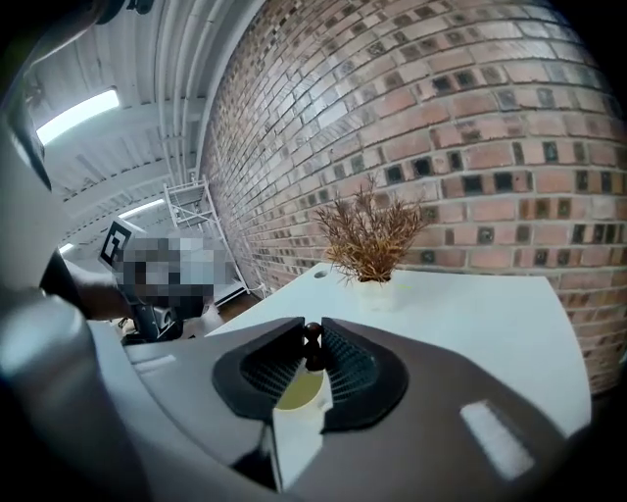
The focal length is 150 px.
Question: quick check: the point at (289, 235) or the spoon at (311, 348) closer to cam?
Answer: spoon at (311, 348)

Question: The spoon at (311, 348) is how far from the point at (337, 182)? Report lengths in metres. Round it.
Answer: 0.48

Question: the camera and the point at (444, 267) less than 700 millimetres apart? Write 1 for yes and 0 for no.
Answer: 1

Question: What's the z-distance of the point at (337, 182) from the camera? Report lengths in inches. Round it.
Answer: 19

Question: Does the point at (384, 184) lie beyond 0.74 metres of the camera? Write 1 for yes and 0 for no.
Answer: 0

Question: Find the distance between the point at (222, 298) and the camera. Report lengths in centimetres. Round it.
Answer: 203

